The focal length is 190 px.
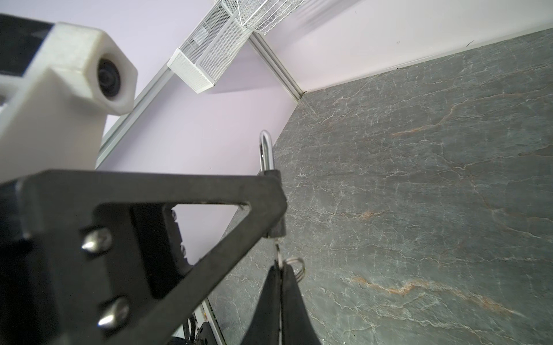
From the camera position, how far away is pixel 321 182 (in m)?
0.459

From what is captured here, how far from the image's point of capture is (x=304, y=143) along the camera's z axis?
59.3 centimetres

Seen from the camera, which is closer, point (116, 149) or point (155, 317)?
point (155, 317)

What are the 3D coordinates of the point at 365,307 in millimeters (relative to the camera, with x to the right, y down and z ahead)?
(122, 190, 278)

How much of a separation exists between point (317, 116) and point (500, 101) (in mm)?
393

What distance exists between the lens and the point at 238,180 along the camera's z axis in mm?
79

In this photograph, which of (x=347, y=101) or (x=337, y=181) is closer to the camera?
(x=337, y=181)

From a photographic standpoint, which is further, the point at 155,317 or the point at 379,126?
the point at 379,126

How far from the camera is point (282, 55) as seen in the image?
70.8cm

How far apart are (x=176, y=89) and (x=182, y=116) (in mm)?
72

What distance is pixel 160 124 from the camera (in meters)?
0.561

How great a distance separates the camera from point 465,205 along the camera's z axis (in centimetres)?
26.2

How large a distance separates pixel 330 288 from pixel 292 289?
0.298 metres

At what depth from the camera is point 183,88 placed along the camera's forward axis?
58.6 centimetres

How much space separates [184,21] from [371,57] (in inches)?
21.42

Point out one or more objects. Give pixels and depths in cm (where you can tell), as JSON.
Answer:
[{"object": "padlock", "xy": [276, 231], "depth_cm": 8.6}, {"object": "key ring", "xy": [296, 265]}, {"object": "thin silver key", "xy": [278, 252]}]

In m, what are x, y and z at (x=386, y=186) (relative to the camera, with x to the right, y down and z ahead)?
(0.192, 0.035, 0.349)

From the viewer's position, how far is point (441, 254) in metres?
0.252
